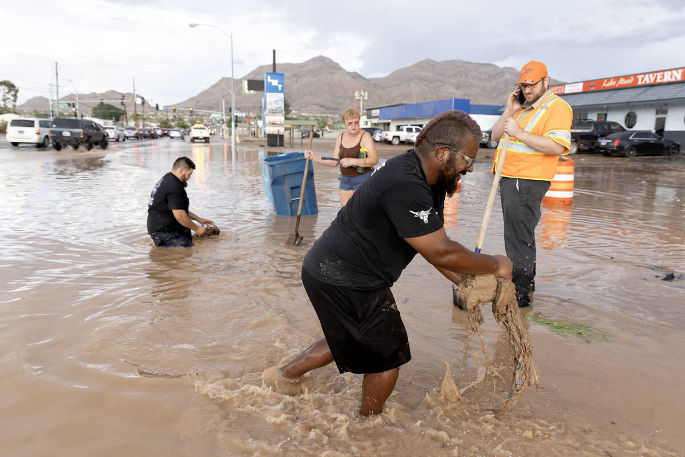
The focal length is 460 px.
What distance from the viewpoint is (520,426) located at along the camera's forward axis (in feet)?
8.06

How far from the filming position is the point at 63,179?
12.1 m

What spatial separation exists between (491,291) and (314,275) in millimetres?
895

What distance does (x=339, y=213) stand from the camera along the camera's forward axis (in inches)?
94.0

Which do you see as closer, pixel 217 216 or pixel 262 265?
pixel 262 265

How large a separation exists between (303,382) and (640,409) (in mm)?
1965

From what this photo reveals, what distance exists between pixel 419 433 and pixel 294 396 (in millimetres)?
771

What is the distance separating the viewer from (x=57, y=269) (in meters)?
4.95

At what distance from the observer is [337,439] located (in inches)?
92.4

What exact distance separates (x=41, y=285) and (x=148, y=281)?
950 mm

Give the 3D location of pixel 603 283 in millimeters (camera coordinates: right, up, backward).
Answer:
(2757, -575, -4805)

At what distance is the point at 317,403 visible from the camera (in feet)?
8.79

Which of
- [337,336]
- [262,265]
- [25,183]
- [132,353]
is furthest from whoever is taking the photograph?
[25,183]

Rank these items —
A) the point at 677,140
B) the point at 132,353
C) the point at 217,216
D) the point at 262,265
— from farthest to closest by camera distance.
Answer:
the point at 677,140
the point at 217,216
the point at 262,265
the point at 132,353

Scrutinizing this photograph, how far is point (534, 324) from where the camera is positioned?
3.79m

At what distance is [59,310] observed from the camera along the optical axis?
386cm

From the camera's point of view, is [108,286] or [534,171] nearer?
[534,171]

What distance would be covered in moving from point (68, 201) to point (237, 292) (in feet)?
20.9

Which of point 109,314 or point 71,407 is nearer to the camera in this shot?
point 71,407

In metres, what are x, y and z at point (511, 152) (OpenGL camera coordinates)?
(1.42, 0.64, -3.81)

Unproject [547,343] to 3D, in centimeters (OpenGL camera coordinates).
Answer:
(156, -87, -346)

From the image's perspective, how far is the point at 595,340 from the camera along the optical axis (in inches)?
138

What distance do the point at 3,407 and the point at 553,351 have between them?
3526 mm
